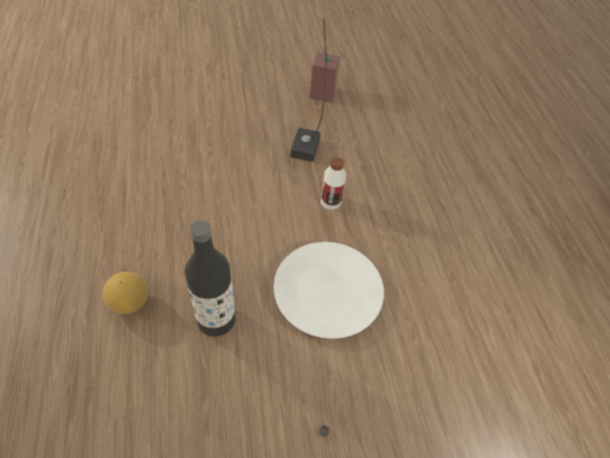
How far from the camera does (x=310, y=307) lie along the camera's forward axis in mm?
1011

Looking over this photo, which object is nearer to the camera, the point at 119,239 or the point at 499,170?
the point at 119,239

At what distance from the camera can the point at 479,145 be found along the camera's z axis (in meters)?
1.34

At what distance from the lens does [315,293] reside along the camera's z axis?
1.03 meters

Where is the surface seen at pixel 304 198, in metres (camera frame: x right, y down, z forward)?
(-0.001, -0.072, 1.190)

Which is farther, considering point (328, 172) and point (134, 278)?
point (328, 172)

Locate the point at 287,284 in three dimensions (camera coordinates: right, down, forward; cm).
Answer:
(-3.7, 11.6, 103.1)

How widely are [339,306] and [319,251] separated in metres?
0.14

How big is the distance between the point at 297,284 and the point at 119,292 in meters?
0.35

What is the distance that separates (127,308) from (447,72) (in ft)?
3.85

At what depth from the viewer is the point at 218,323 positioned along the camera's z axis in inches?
36.39

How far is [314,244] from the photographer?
1.09 metres

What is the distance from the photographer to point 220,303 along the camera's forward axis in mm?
871

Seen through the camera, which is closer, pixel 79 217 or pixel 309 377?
pixel 309 377

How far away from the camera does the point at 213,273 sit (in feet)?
2.65

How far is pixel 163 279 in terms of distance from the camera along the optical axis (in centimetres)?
103.4

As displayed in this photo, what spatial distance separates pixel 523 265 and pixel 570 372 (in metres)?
0.25
